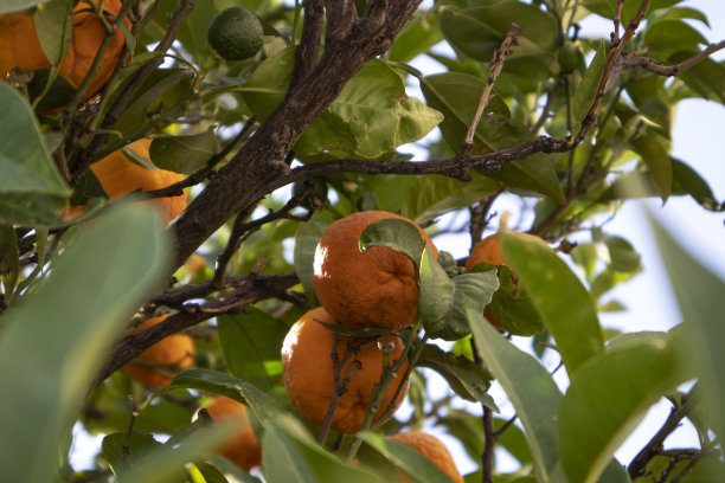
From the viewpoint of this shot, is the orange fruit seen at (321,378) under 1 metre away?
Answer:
Yep
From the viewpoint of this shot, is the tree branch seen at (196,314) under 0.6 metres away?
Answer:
Nope
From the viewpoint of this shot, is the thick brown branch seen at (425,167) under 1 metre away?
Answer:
Yep
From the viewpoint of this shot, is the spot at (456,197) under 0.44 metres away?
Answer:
Nope
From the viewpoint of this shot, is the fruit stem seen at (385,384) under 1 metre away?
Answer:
Yep
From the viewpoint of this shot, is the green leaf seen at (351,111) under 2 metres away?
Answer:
Yep
